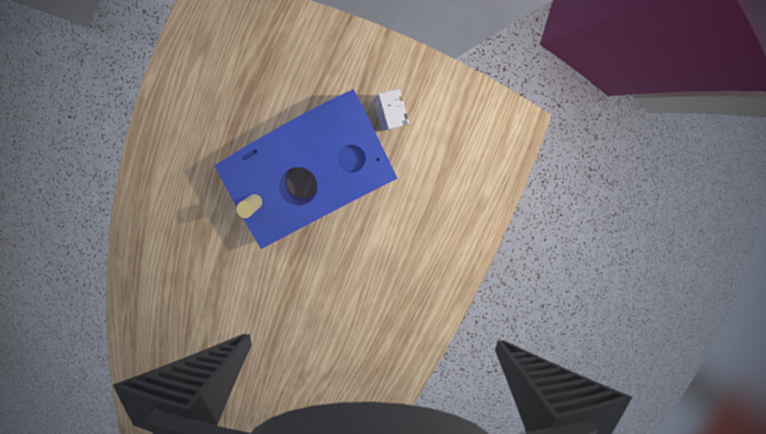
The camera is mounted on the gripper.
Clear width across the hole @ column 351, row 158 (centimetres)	3.1
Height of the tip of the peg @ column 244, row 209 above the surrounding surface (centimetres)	4.3
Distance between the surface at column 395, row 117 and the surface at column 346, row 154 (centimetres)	7.0
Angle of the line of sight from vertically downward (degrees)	15
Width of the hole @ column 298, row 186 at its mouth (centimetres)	4.4
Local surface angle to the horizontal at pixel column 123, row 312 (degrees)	0
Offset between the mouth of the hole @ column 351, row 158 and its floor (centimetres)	1.1
